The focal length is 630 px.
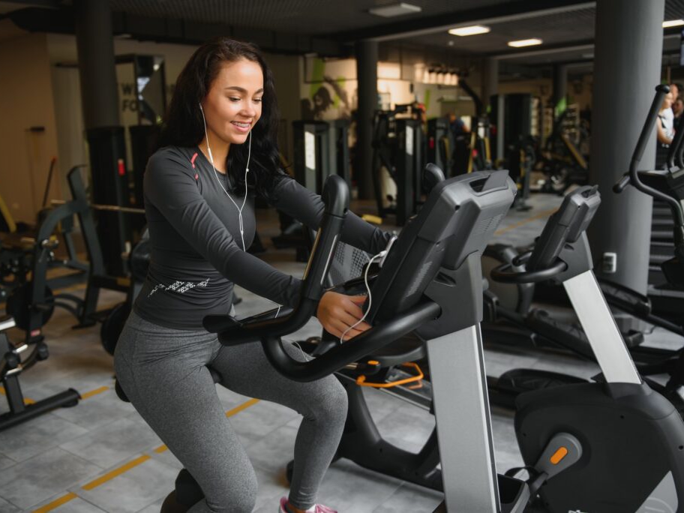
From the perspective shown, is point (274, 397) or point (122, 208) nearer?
point (274, 397)

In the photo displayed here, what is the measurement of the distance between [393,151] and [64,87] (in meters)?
4.95

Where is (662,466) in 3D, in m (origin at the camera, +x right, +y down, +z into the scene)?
(0.98, 0.64, 1.91)

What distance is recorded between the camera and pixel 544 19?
10406 mm

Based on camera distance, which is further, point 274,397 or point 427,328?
point 274,397

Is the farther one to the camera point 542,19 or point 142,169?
point 542,19

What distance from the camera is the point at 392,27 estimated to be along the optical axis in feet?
35.1

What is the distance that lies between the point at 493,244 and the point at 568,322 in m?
0.88

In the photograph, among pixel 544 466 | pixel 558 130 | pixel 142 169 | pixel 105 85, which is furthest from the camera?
pixel 558 130

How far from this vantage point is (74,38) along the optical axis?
9.31 m

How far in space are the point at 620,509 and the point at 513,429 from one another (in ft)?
3.19

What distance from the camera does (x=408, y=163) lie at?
9.00m

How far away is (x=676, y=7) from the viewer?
30.7 feet

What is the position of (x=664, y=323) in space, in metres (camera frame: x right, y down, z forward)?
(1.85, 0.39, 3.60)

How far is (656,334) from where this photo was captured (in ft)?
14.0

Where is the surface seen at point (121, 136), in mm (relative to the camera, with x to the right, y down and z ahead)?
(-1836, -1001, 5261)

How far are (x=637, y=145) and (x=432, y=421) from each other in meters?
1.57

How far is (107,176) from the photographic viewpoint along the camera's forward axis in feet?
17.0

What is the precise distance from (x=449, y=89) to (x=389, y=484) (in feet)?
47.9

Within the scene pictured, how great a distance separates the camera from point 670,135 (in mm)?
5276

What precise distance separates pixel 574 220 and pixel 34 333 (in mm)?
3476

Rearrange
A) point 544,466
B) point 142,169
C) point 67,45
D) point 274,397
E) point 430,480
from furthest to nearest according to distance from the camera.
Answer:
point 67,45
point 142,169
point 430,480
point 544,466
point 274,397

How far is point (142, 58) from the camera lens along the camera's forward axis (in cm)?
758
